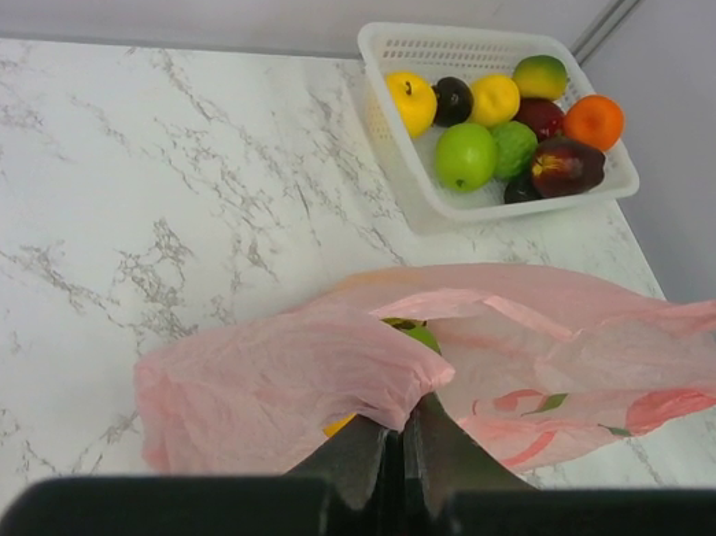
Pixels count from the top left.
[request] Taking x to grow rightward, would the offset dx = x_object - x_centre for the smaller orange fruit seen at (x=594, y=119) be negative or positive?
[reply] positive
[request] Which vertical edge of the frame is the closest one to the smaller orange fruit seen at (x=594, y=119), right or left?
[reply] right
